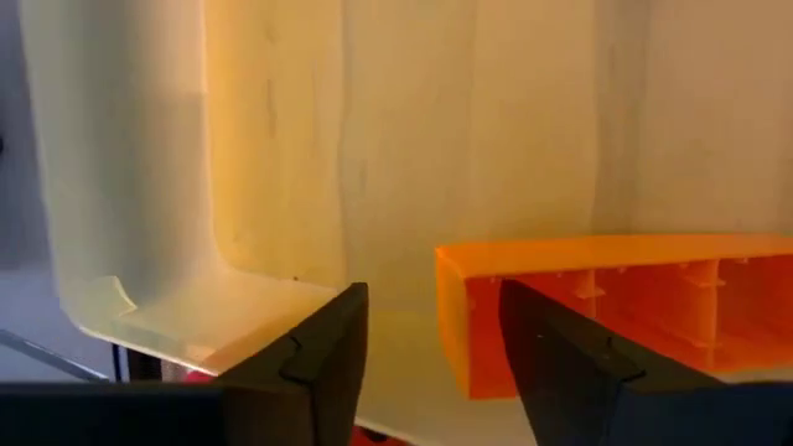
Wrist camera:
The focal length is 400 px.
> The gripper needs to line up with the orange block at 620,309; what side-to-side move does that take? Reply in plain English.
It's 47 millimetres right.
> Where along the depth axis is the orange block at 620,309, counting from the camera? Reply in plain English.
Roughly 103 millimetres from the viewpoint.
